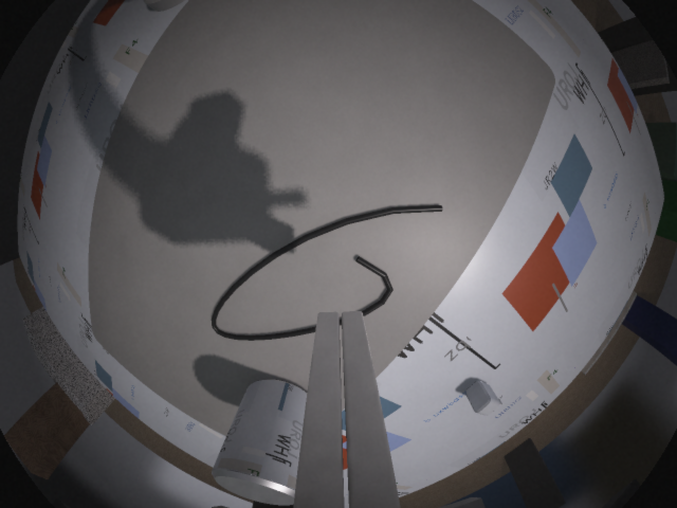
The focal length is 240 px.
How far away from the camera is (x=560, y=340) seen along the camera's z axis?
0.194 meters

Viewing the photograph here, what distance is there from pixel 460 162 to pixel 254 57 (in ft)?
0.574

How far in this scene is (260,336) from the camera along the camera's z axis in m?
0.186

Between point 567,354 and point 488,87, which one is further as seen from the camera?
point 567,354

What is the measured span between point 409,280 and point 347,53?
0.583ft

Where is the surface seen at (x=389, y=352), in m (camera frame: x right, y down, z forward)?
(0.045, 0.086, 0.191)

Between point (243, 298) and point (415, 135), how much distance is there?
180 mm

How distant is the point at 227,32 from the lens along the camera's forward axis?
0.393 feet

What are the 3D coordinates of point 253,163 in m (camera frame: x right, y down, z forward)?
(-0.060, -0.064, 0.152)

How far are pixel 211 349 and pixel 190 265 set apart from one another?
0.088 m

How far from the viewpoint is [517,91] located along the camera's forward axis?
12.6 centimetres

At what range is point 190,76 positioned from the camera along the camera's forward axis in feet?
0.430

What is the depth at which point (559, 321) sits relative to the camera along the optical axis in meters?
0.187

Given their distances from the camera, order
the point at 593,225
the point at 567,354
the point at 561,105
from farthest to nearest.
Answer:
the point at 567,354, the point at 593,225, the point at 561,105

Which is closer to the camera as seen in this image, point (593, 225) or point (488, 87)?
point (488, 87)

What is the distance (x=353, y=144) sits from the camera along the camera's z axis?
0.148 m

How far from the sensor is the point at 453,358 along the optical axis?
19.7cm
